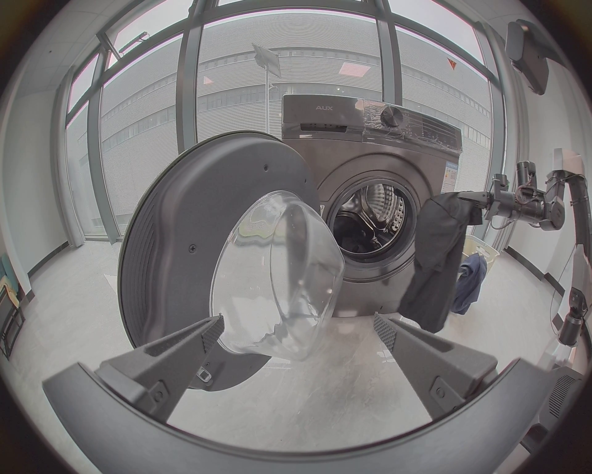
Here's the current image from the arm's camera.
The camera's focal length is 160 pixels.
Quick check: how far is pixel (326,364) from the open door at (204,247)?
621 millimeters or so.

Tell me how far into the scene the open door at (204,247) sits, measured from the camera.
About 134 millimeters from the camera.

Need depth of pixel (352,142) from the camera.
I'd say 371 millimeters.

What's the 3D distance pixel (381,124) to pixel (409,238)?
381 millimeters

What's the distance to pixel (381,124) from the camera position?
The depth is 335 millimeters.

